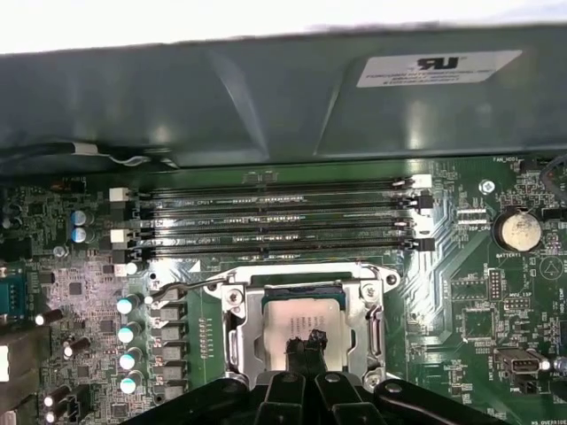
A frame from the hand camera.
Q: Looking at this photo, what's the depth of point (521, 65)?
A: 7.5 centimetres
Q: Identify the one closer to the camera: point (269, 115) or point (26, 213).
A: Point (269, 115)
Q: Is the distance from the camera to point (558, 267) greater than the distance to point (283, 70)? True or false?
A: True
Q: I'm trying to figure out if point (266, 409) or point (520, 223) is closer to the camera. Which?
A: Point (266, 409)
Q: What's the 3D distance point (26, 213) to point (521, 65)?
A: 22.7 centimetres
